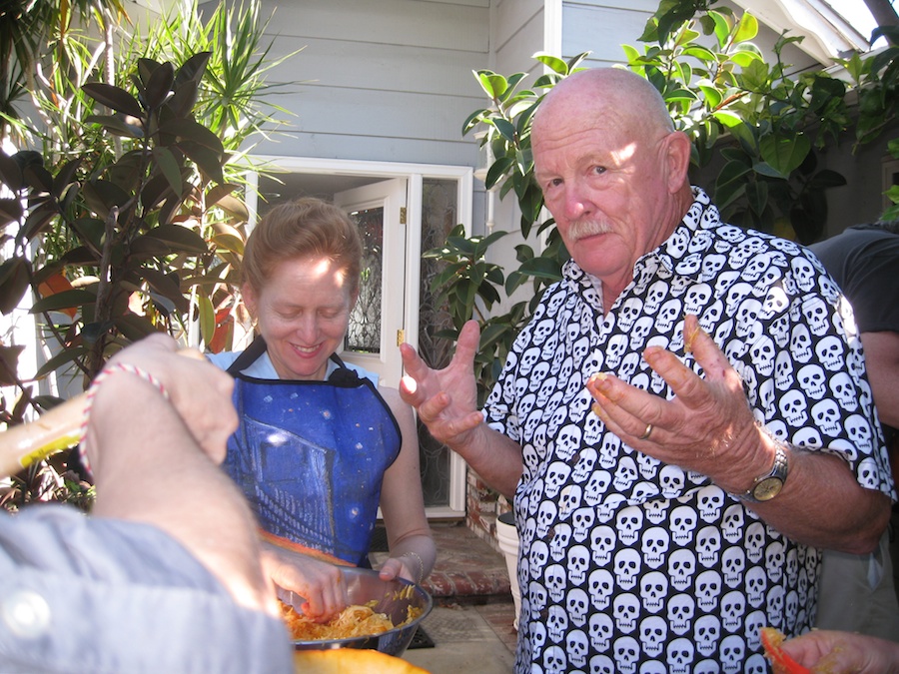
- Depth check: which is nearer the camera, the surface at (69, 417) or the woman in blue apron at (318, 414)?
- the surface at (69, 417)
- Depth check: which is nearer the camera, the surface at (3, 212) or the blue apron at (312, 455)?
- the blue apron at (312, 455)
- Depth check: which is nearer the camera, the wristwatch or the surface at (336, 438)?
- the wristwatch
- What's the z-distance of the surface at (731, 419) from the camera?
- I'd say 1.24 m.
- Please estimate how far the blue apron at (312, 455) lies from the wristwatch at (770, 478).
- Best guess: 0.59 m.
- What is the true 3D distance from the woman in blue apron at (318, 414) to the surface at (69, 417)?
- Estimated: 0.69 m.
